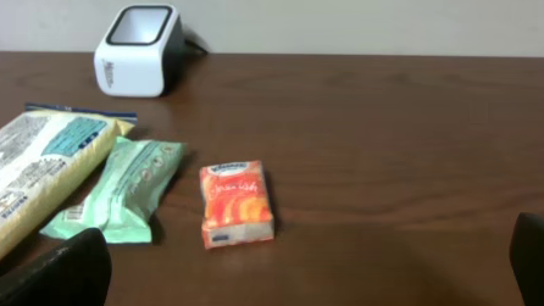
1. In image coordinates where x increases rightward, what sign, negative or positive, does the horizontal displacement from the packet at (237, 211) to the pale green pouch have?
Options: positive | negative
negative
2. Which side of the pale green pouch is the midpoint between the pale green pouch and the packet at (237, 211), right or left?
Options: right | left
right
